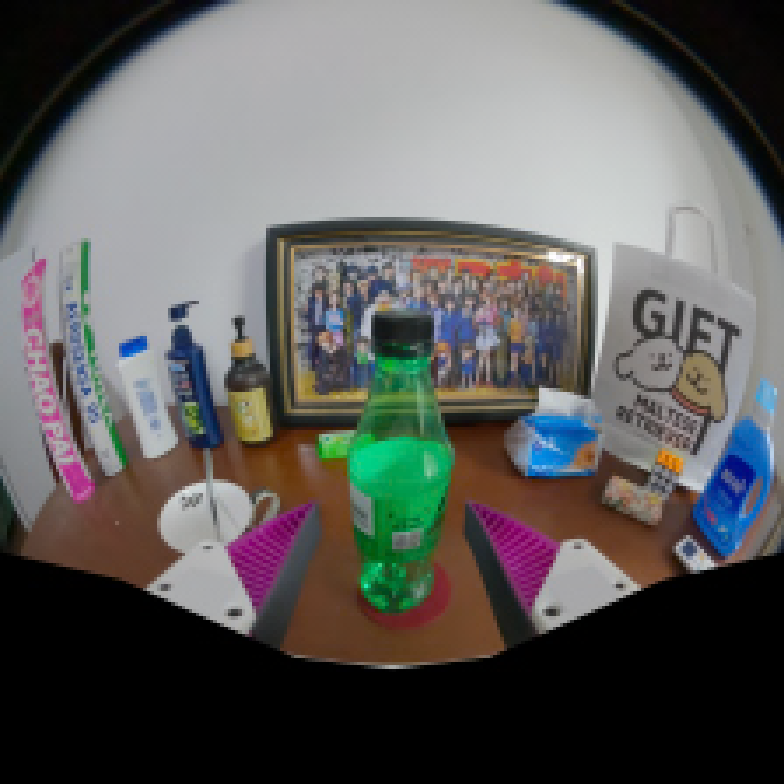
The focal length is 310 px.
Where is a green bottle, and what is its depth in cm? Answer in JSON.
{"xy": [400, 460], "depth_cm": 15.0}
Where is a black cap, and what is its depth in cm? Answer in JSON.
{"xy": [397, 334], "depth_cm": 13.6}
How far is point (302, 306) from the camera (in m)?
0.487
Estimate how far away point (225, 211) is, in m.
0.455
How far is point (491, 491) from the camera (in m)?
0.378
